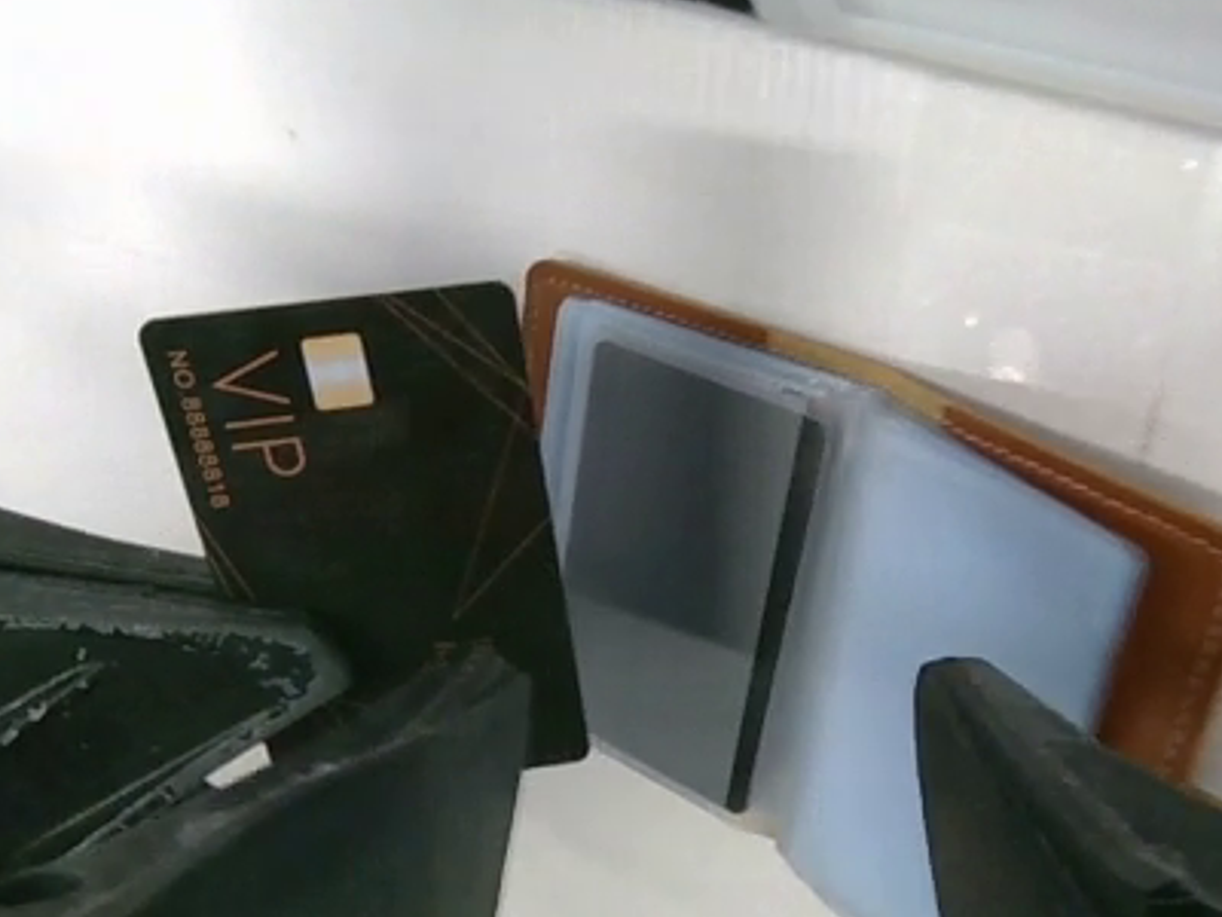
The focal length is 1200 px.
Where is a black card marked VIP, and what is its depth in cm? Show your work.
Pixel: (355, 432)
Edge pixels: (213, 565), (548, 509)
Size in pixels = sqrt((548 - 213)^2 + (565 - 509)^2) = 340 px
Real size: about 5.2 cm
Distance from the camera = focal length * real size / size in pixels = 1200 * 5.2 / 340 = 18.4 cm
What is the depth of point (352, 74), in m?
0.273
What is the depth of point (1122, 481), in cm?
19.3
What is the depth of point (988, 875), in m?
0.114
